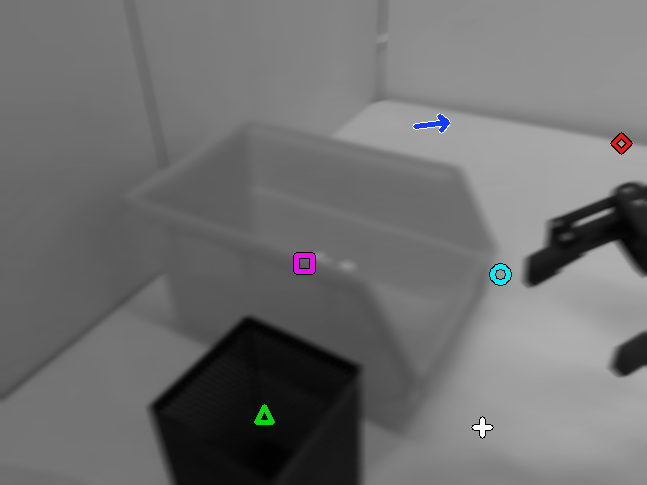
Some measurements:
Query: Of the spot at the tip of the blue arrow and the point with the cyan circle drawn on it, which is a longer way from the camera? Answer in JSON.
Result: {"value": "spot at the tip of the blue arrow"}
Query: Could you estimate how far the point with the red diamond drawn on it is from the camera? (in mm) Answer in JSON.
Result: {"value_mm": 693}
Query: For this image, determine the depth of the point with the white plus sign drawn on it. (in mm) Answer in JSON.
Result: {"value_mm": 392}
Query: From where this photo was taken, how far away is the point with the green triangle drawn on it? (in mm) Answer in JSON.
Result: {"value_mm": 362}
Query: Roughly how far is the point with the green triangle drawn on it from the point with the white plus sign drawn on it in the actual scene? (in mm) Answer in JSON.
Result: {"value_mm": 140}
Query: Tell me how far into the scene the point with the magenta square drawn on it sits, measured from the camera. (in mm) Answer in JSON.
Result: {"value_mm": 353}
